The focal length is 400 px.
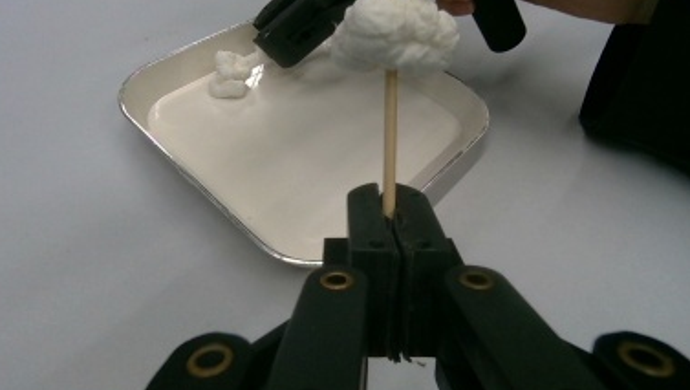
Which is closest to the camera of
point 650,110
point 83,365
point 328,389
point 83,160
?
point 328,389

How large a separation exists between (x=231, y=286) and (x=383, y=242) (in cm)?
9.9

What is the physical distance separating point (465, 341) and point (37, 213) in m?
0.19

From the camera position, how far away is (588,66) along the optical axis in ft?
0.94

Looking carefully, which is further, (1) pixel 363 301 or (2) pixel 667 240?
(2) pixel 667 240

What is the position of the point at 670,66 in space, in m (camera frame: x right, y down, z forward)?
(0.156, -0.061, 0.190)

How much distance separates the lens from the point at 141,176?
18.6 centimetres

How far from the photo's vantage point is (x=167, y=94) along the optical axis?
0.707 ft

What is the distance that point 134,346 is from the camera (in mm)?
142

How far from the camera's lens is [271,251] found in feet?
0.49

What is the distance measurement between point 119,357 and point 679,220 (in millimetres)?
269

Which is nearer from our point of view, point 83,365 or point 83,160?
point 83,365

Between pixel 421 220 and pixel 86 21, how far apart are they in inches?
10.68

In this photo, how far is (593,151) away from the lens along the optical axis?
234 millimetres

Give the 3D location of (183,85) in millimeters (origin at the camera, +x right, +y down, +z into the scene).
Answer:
(-90, -62, 221)

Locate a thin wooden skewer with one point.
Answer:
(390, 112)

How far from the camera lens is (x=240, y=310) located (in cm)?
15.4

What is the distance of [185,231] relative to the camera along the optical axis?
0.564ft
